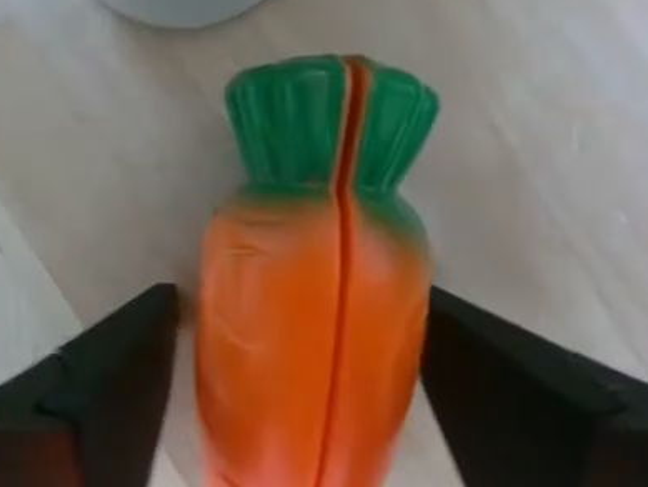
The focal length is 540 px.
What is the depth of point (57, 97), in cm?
11.1
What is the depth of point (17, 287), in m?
0.11
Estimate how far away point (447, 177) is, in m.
0.11
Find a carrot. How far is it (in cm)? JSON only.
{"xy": [317, 257], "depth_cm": 7.7}
